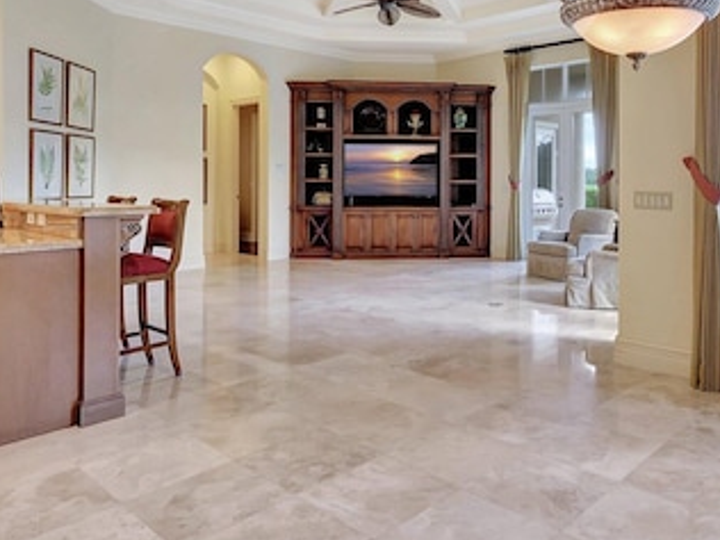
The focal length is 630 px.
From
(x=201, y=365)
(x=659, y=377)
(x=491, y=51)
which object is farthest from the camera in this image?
(x=491, y=51)

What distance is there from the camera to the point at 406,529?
243 cm

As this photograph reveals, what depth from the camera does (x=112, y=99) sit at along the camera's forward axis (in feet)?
26.7

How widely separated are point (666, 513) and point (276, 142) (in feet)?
27.9

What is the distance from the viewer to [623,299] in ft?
13.6

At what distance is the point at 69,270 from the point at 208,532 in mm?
1679

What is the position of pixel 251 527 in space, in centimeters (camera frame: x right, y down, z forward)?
(-36, 92, 254)

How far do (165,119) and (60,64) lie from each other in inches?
70.9

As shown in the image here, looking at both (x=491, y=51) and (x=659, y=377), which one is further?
(x=491, y=51)

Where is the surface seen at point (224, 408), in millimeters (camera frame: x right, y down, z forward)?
(-707, 740, 3789)

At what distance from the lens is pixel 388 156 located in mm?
10147

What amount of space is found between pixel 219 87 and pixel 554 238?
21.6 feet

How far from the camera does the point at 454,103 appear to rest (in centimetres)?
990

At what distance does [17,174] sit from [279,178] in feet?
13.6

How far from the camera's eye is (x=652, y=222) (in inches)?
154

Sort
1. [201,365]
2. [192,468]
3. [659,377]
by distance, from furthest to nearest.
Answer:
[201,365] → [659,377] → [192,468]

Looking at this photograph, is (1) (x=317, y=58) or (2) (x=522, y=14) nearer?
(2) (x=522, y=14)

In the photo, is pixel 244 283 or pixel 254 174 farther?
pixel 254 174

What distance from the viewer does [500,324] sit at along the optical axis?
551cm

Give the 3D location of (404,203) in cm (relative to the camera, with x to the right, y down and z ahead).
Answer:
(78, -111, 1024)

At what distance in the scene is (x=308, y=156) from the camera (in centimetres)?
1021

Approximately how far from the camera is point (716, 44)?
11.0ft

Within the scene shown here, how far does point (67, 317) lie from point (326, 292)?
3895mm
